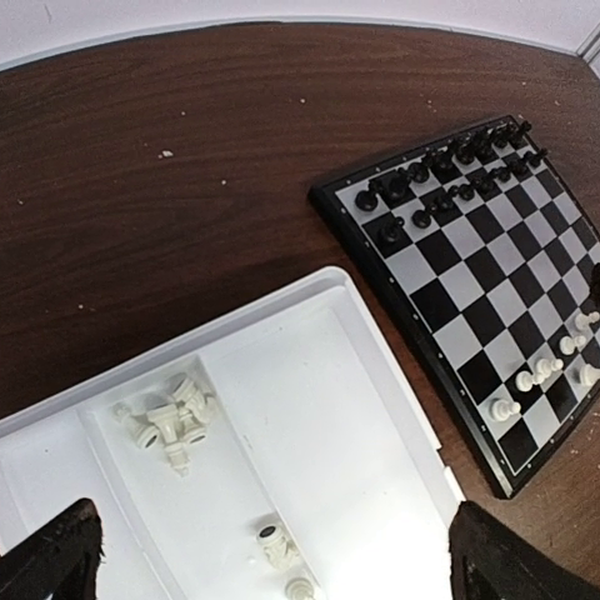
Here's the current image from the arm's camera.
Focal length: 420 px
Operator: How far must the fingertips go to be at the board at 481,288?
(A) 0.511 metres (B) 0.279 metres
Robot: (B)
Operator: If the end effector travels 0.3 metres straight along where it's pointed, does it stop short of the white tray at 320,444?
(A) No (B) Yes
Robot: (A)
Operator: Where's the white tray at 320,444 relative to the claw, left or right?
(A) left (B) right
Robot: (B)
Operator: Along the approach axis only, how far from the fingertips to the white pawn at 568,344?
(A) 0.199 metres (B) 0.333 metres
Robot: (A)
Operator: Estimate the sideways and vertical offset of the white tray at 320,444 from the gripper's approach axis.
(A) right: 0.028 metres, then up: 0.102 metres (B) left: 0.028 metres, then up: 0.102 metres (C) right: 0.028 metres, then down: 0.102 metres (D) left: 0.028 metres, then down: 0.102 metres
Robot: (C)
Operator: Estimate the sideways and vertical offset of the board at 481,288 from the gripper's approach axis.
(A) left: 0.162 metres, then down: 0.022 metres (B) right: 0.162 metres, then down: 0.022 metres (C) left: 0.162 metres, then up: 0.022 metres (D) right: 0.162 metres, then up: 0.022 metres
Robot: (B)
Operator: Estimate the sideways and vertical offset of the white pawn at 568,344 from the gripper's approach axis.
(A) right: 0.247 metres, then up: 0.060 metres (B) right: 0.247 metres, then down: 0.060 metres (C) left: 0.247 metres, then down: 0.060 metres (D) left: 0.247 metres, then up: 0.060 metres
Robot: (B)
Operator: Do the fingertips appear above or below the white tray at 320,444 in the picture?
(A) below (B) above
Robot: (A)
